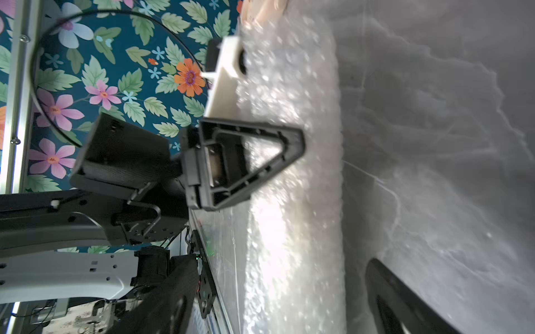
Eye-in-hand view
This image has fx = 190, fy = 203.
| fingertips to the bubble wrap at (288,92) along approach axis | 0.062 meters |
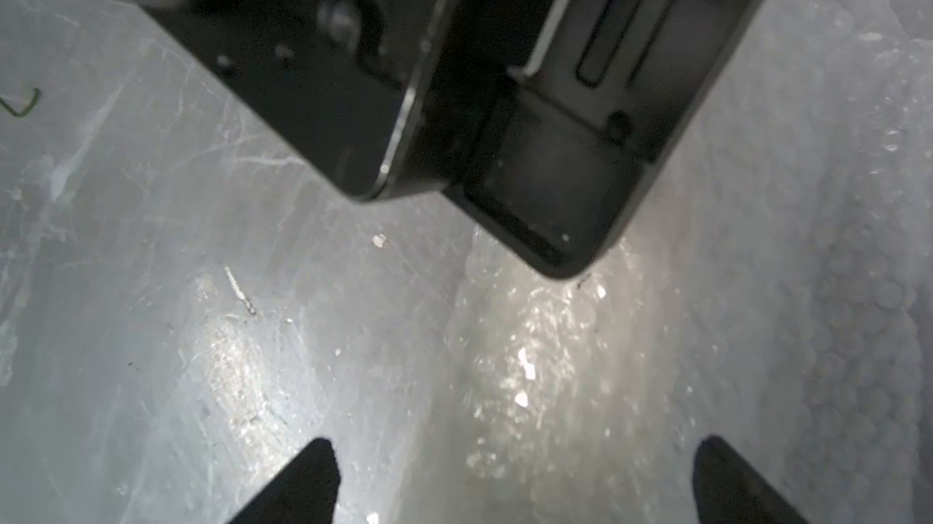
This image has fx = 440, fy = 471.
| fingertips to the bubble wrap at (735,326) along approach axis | 0.080 meters |
